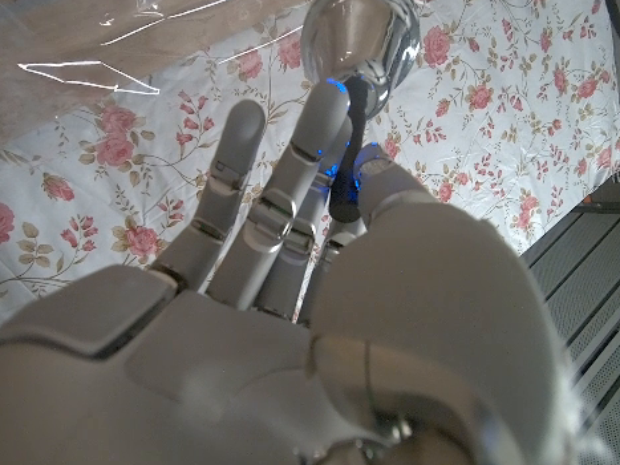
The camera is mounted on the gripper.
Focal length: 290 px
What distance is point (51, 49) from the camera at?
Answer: 30.0 cm.
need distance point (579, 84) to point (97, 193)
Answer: That's roughly 135.6 cm.
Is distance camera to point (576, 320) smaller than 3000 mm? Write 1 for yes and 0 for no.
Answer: 1
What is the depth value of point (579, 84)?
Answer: I'd estimate 98.2 cm.
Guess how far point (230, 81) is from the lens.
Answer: It's roughly 58.0 cm from the lens.
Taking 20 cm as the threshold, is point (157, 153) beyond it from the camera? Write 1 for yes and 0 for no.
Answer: 1
